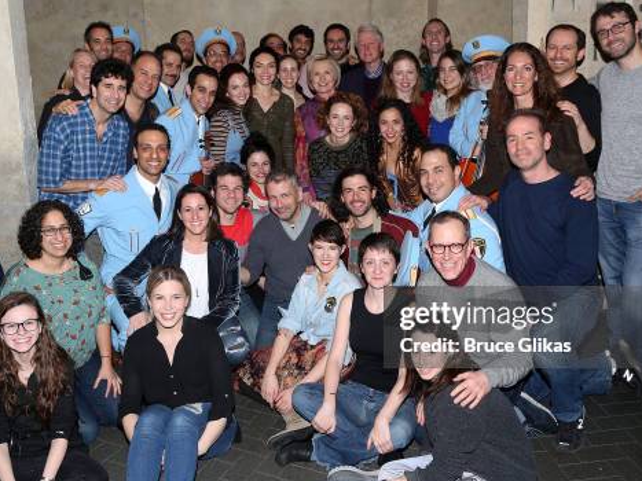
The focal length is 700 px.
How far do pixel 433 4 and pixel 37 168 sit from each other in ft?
28.6

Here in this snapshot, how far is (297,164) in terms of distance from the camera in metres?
6.83

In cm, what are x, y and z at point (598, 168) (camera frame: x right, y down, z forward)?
(231, -60, 583)

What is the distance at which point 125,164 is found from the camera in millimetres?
6084

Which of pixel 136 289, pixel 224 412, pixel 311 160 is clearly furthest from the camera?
pixel 311 160

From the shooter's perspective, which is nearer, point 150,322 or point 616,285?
point 150,322

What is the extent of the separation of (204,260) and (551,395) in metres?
2.75

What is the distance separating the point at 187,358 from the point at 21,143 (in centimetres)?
274

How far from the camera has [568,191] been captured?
15.7ft

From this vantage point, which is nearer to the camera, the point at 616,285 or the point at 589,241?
the point at 589,241

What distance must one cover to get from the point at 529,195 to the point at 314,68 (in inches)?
118

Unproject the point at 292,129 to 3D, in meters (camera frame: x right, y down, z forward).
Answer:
(-0.29, -1.13, 7.05)

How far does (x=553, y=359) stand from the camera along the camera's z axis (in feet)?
16.2

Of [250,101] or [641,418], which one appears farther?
[250,101]

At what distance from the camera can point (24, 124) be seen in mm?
5925

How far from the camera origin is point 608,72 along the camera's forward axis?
576 centimetres

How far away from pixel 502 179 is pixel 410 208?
30.3 inches

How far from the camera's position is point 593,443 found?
4.96 meters

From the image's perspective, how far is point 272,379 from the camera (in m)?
5.13

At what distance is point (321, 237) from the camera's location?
500cm

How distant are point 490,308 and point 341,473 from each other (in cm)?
142

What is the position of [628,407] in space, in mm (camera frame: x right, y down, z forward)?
(2378, 1290, 5429)

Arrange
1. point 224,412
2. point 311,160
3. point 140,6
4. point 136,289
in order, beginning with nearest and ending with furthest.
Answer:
1. point 224,412
2. point 136,289
3. point 311,160
4. point 140,6
